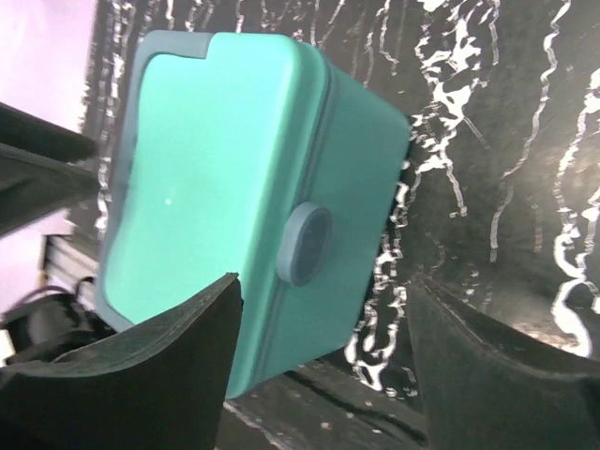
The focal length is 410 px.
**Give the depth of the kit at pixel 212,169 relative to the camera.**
23.2 cm

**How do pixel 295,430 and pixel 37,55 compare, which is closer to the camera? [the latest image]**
pixel 295,430

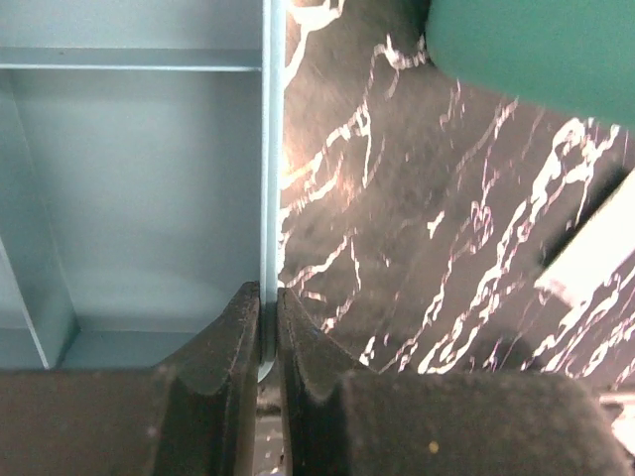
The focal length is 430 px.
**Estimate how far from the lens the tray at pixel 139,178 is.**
13.9 cm

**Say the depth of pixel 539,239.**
31.7 cm

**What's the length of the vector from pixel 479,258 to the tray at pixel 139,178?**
23.3 cm

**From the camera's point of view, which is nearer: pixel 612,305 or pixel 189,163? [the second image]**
pixel 189,163

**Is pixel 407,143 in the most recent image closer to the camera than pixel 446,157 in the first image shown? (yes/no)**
yes

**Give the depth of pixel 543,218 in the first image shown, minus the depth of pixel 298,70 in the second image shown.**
8.1 cm

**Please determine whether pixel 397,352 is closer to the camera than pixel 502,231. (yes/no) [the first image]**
no

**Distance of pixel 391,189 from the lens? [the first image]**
31.5 cm

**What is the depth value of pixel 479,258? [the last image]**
29.8 cm

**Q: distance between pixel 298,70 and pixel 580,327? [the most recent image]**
38.2 cm

